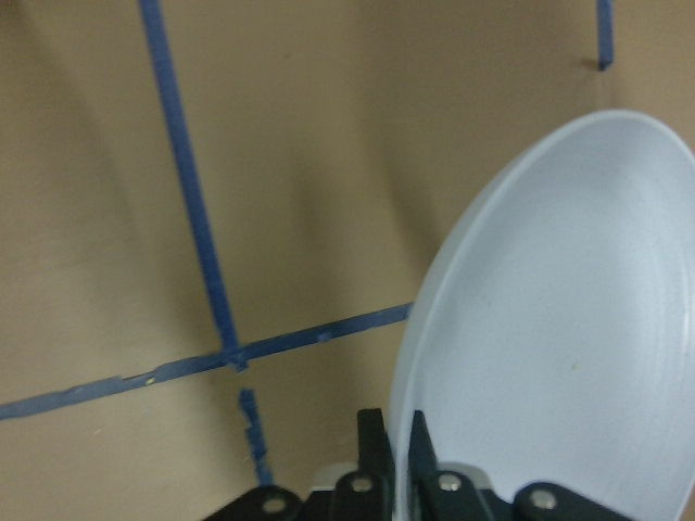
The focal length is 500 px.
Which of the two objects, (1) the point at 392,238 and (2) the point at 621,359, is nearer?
(2) the point at 621,359

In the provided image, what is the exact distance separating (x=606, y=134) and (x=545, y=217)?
0.121 feet

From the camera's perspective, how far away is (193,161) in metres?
0.263

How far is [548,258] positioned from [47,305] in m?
0.248

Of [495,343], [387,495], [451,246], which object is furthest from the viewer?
[495,343]

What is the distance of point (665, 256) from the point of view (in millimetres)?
215

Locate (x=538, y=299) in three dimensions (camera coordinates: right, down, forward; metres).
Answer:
(0.072, 0.014, 0.194)

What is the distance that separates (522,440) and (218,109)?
8.37 inches

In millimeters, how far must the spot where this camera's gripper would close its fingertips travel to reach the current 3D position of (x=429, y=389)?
26

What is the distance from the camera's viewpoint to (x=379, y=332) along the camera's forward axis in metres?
0.303

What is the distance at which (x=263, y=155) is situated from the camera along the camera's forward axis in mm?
269

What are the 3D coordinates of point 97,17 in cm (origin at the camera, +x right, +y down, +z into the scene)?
(-12.2, -11.8, 24.2)

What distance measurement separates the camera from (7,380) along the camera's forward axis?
0.885 ft

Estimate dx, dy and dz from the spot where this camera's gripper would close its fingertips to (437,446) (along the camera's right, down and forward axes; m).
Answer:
(0.019, 0.009, 0.020)

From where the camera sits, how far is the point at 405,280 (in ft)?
0.979

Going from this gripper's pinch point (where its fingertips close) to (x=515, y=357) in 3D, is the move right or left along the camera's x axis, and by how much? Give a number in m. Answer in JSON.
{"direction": "right", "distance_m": 0.051}

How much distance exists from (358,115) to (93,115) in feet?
0.441

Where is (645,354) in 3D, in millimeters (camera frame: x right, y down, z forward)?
(133, 41, 227)

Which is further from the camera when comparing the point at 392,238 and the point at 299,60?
the point at 392,238

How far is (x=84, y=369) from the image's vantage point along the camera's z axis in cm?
27.6

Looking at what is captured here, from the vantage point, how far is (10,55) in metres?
0.239

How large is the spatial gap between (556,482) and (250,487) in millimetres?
182

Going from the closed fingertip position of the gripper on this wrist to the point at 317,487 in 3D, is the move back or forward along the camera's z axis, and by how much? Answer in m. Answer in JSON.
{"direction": "back", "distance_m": 0.039}

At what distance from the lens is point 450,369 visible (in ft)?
0.592

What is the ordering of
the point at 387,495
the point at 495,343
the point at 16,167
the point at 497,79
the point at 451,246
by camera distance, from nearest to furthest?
the point at 387,495 → the point at 451,246 → the point at 495,343 → the point at 16,167 → the point at 497,79

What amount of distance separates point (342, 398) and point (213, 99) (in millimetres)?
186

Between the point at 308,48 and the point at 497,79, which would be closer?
the point at 308,48
